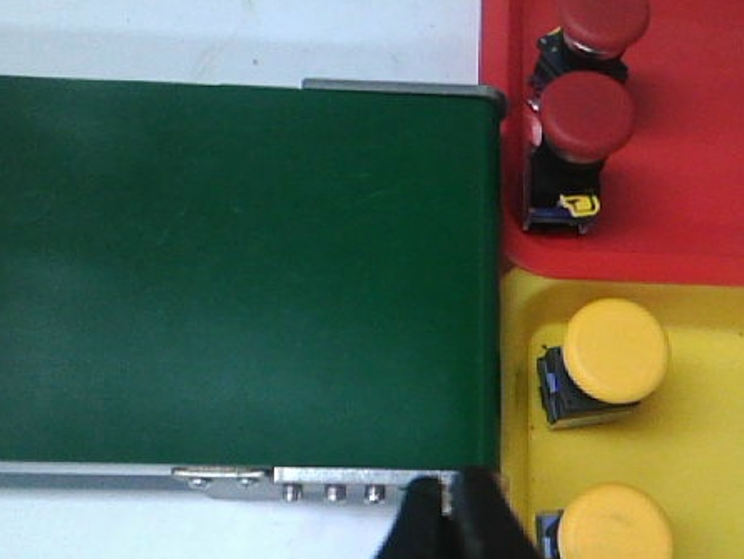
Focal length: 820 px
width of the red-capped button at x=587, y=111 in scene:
0.035m
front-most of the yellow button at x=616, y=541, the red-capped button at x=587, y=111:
the yellow button
